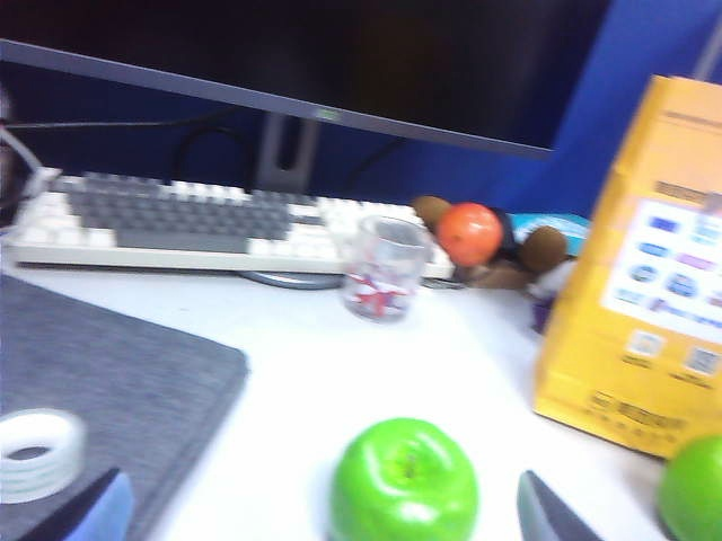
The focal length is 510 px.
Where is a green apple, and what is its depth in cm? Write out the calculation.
Pixel: (405, 481)
Endpoints: (333, 479), (476, 479)
Span in the image = 476 - 333 = 143 px
Physical span ≈ 7.3 cm
Distance from the camera = focal length · physical span / span in the image = 510 · 7.3 / 143 = 26.0 cm
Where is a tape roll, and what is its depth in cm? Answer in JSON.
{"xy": [40, 454], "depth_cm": 25.3}
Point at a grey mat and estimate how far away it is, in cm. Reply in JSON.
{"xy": [103, 384], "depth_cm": 31.4}
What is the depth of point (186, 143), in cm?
61.0
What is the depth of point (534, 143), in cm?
63.7
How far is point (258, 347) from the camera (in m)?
0.430
